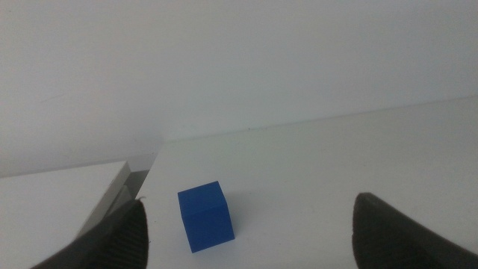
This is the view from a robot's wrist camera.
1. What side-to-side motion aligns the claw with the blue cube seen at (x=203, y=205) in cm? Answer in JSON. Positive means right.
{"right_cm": -4.3}
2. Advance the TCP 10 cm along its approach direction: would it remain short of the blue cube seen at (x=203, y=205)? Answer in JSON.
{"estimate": true}
